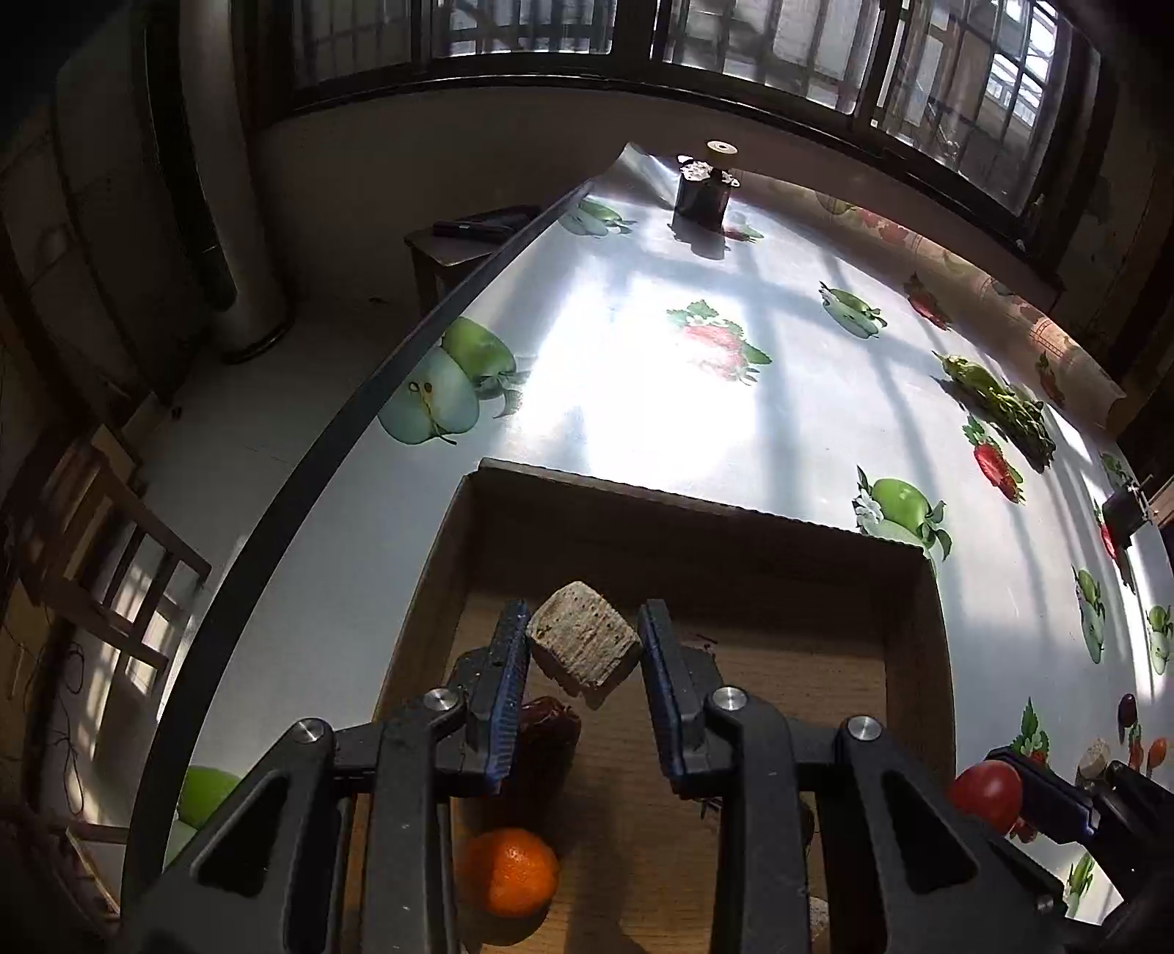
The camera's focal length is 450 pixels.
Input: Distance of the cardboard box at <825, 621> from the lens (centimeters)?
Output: Maybe 17.3 centimeters.
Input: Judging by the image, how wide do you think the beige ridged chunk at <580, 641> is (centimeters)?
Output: Something like 2.6 centimeters.
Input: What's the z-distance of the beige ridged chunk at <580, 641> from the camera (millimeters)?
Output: Approximately 100 millimeters.
